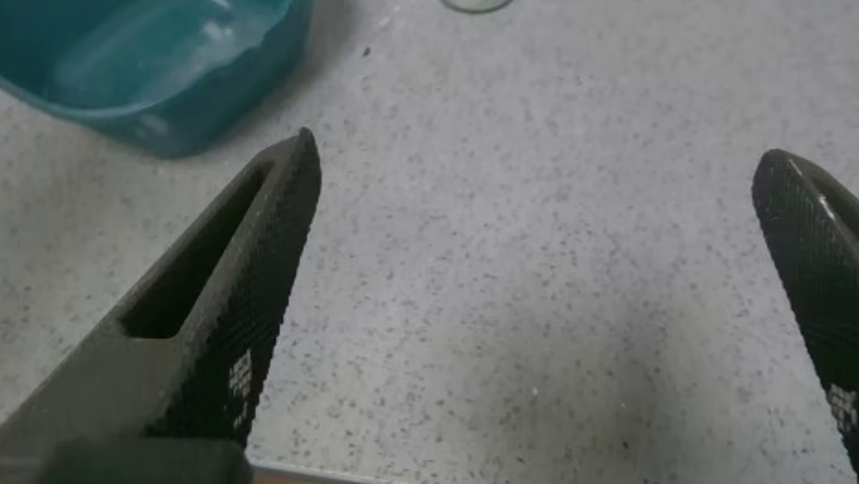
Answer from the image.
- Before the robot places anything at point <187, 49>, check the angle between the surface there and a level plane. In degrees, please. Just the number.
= 8
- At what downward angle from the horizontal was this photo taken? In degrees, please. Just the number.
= 52
